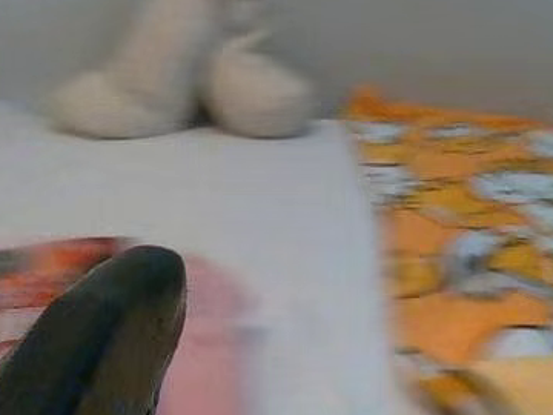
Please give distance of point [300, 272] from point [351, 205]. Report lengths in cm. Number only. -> 19.9
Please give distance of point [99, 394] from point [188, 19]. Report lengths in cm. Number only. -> 104.6
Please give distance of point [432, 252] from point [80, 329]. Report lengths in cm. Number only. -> 59.2
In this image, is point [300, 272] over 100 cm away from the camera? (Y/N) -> N
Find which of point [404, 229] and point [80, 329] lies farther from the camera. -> point [404, 229]
